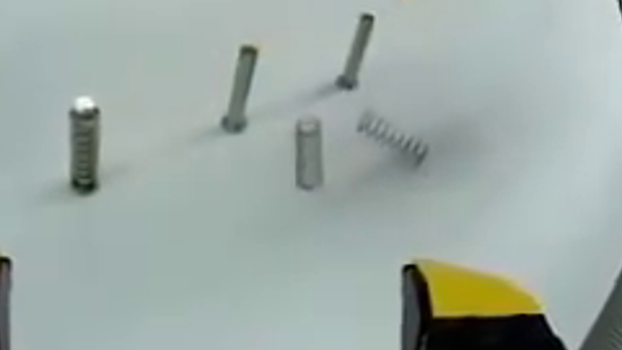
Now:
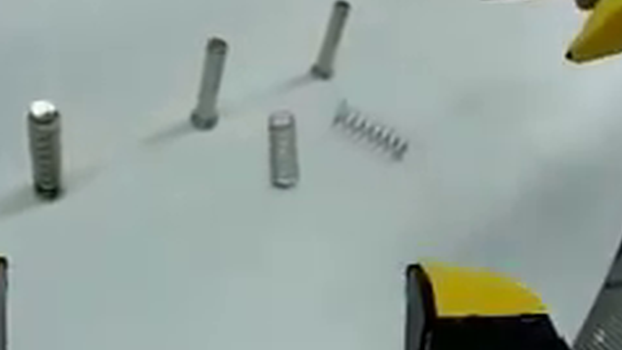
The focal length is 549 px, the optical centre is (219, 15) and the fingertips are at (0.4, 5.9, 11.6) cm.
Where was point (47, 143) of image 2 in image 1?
[87, 139]
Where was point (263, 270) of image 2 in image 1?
[285, 267]
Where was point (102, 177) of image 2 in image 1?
[135, 175]
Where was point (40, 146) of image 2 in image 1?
[80, 141]
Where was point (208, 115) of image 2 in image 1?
[238, 119]
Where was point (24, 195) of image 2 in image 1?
[60, 188]
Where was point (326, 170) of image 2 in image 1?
[348, 175]
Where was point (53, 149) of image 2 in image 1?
[92, 144]
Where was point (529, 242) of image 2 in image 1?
[540, 247]
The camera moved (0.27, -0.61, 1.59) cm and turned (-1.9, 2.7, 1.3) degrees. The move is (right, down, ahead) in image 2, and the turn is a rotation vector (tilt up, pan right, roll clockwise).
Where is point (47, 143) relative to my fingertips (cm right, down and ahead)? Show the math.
Same point in image 1: (87, 139)
Lens distortion: too large to triangulate
Depth by eye: about 24.2 cm
Right of the camera: about -8.0 cm
Down from the camera: about 6.0 cm
Offset = (right, down, depth) - fingertips = (-8.0, 6.0, 24.2) - (0.4, 5.9, 11.6) = (-8.4, 0.1, 12.6) cm
Between the fingers? no
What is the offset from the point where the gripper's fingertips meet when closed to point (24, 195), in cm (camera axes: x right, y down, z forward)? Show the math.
Same point in image 1: (60, 188)
Lens distortion: too large to triangulate
Depth by eye: about 26.3 cm
Right of the camera: about -10.1 cm
Down from the camera: about 9.4 cm
Offset = (right, down, depth) - fingertips = (-10.1, 9.4, 26.3) - (0.4, 5.9, 11.6) = (-10.5, 3.5, 14.7) cm
Between the fingers? no
